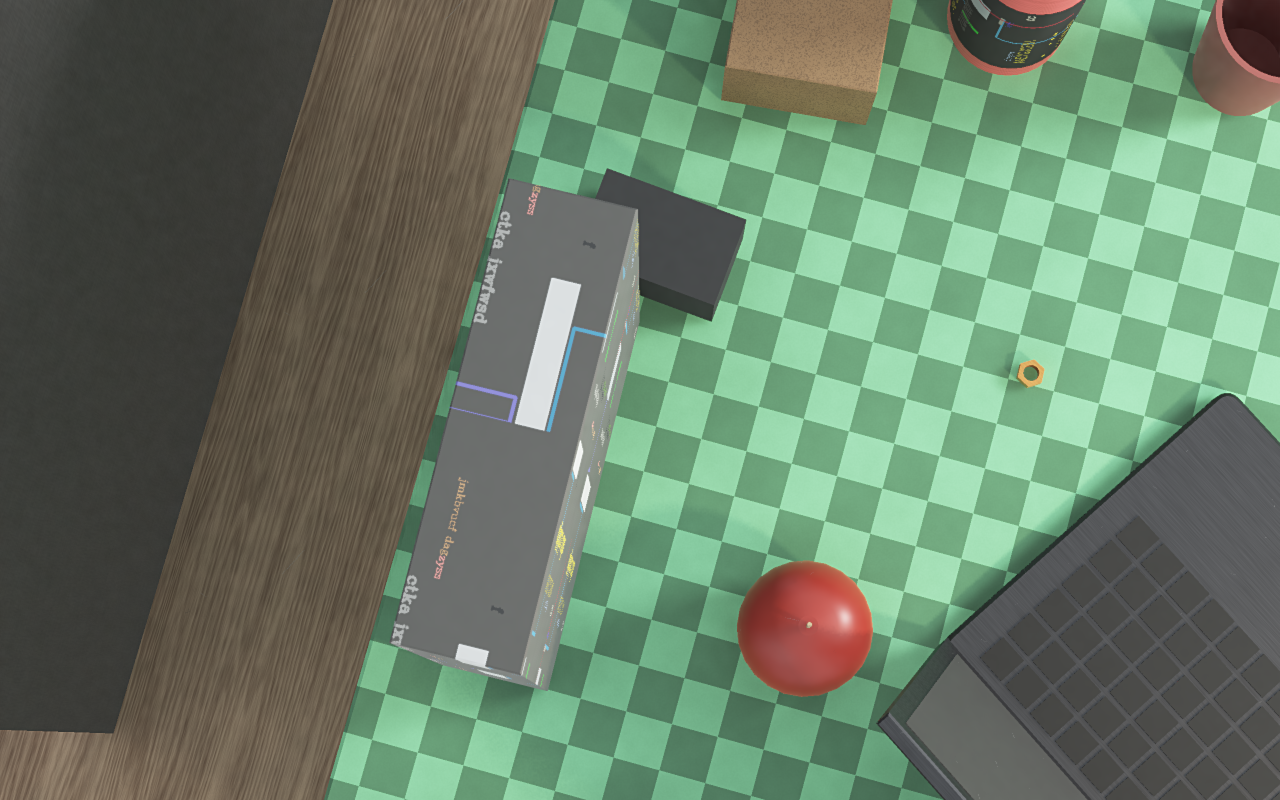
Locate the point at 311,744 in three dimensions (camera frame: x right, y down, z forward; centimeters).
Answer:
(-28.3, 29.7, 230.9)

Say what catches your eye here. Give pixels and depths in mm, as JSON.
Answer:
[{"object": "block", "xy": [678, 244], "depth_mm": 1367}]

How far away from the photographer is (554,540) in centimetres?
110.4

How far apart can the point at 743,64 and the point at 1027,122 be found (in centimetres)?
17.0

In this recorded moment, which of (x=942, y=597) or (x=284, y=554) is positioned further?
(x=284, y=554)

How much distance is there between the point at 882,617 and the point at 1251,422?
217mm

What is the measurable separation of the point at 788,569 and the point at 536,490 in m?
0.275

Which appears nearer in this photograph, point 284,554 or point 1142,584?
point 1142,584

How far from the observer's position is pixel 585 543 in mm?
1400

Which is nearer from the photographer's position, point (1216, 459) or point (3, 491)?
point (1216, 459)

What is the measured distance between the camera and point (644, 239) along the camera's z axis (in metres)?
1.367

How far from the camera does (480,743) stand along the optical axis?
1387 millimetres

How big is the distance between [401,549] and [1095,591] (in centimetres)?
36.1

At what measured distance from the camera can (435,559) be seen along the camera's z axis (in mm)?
1103

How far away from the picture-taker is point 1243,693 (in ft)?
4.516

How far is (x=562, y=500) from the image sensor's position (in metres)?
1.106

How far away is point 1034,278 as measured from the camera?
141.8cm

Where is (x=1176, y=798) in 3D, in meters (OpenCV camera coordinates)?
(0.274, 0.204, 1.370)
